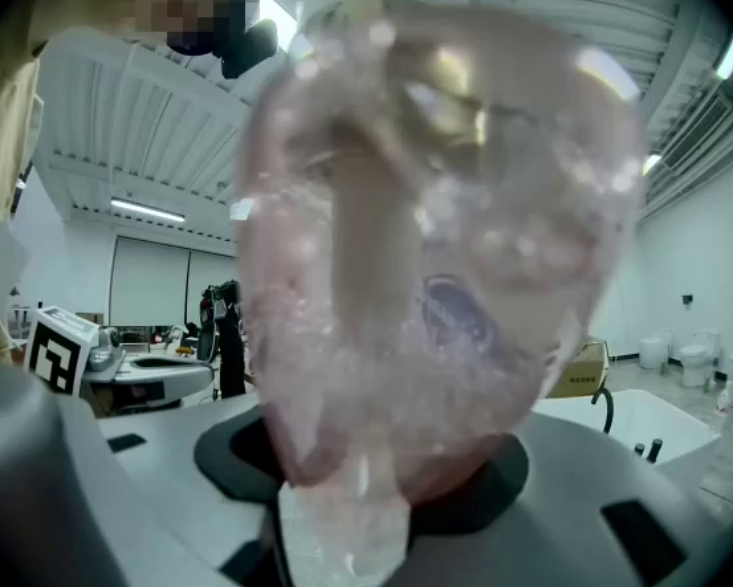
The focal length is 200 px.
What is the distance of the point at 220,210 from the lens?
2.796 metres

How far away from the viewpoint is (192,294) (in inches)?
147.78

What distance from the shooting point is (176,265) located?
3436mm

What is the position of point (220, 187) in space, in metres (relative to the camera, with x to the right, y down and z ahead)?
(-2.056, -1.492, 2.232)

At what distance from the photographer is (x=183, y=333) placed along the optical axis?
133.30 inches

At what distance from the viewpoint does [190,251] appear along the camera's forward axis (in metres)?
3.703

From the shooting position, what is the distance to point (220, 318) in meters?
1.663

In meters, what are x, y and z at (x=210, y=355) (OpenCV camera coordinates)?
(-1.535, 0.623, 1.623)

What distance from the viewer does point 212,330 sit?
1670 mm

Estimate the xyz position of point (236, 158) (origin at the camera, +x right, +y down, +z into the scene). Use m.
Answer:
(-1.476, -1.536, 1.757)

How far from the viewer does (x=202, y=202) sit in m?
2.453

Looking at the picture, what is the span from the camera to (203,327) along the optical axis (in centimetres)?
170.7
